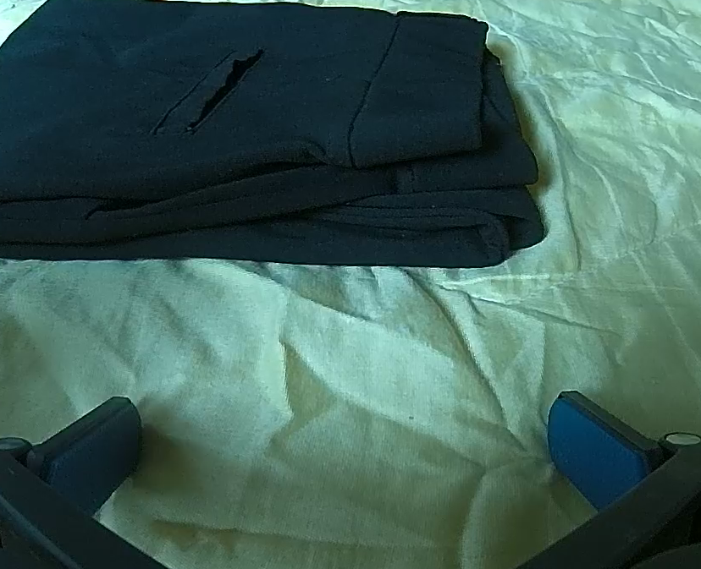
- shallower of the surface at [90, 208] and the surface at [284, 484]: the surface at [284, 484]
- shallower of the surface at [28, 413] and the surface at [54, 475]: the surface at [54, 475]
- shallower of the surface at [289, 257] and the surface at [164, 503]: the surface at [164, 503]
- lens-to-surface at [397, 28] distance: 10.9 in
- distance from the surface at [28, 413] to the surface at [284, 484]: 2.8 in
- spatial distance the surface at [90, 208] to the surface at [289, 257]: 2.6 in
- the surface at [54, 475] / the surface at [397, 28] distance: 9.8 in
